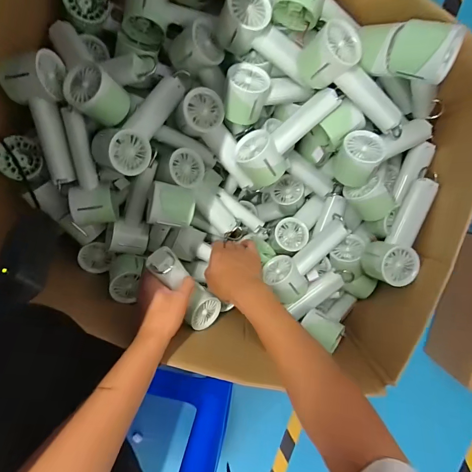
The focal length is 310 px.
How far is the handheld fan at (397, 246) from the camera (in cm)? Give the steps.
Opposite edges: (431, 180), (381, 281)
Actual size ≈ 18.6 cm
Size in pixels = sqrt((431 - 381)^2 + (281 - 180)^2) = 113 px
Depth = focal length * actual size / size in pixels = 310 * 18.6 / 113 = 51.0 cm
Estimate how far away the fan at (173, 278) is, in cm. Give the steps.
Opposite edges: (149, 256), (213, 323)
Actual size ≈ 14.9 cm
Size in pixels = sqrt((213 - 149)^2 + (323 - 256)^2) = 93 px
Depth = focal length * actual size / size in pixels = 310 * 14.9 / 93 = 49.7 cm
